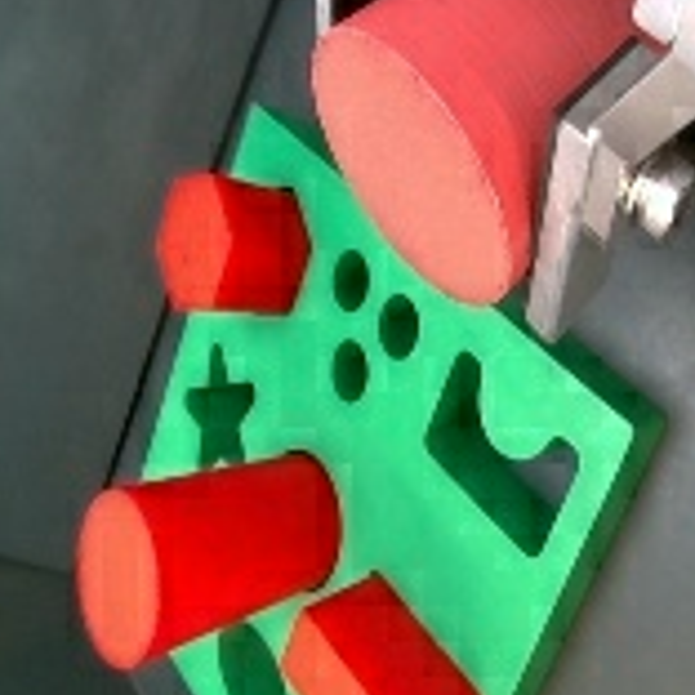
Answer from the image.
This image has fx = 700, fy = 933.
Camera-to-spot at pixel [260, 193] range?
[a] 32.9 inches [b] 12.9 inches [c] 20.6 inches [d] 8.1 inches
[b]
At what distance from the camera does the spot at pixel [77, 300] appear?
[a] 11.5 inches [b] 18.8 inches
[b]
Need depth of the spot at pixel [461, 220] from the camera.
[a] 5.2 inches [b] 3.3 inches
[a]
Verify: the spot at pixel [229, 20] has smaller depth from the camera than the spot at pixel [683, 447].
[a] Yes [b] No
[b]
